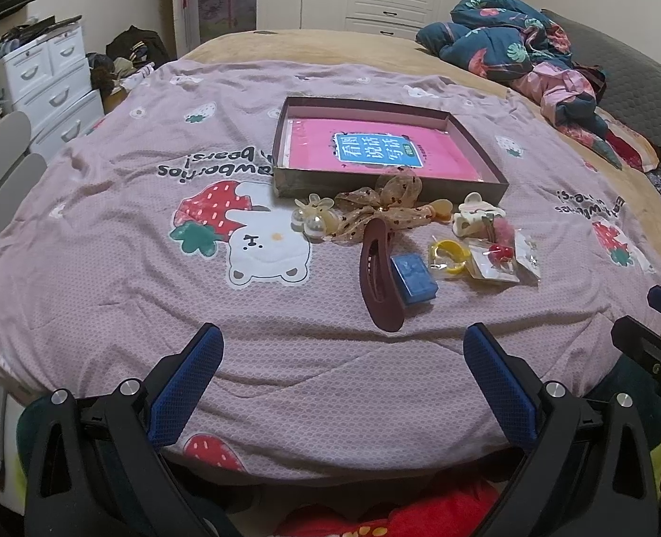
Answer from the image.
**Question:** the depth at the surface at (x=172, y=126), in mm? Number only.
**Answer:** 395

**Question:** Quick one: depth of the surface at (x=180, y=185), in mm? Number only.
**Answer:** 322

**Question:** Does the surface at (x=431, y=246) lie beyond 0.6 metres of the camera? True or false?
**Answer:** false

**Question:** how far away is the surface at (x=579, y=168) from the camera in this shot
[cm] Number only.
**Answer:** 44.7

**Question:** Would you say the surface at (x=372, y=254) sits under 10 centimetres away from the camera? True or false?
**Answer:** false

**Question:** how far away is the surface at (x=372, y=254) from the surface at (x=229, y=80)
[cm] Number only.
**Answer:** 56.4

